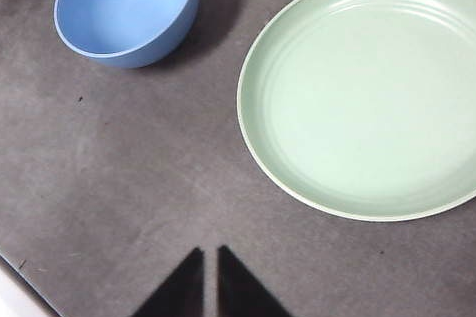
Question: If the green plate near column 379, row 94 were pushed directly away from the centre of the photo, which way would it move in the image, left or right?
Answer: right

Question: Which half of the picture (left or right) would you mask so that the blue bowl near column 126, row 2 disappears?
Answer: left

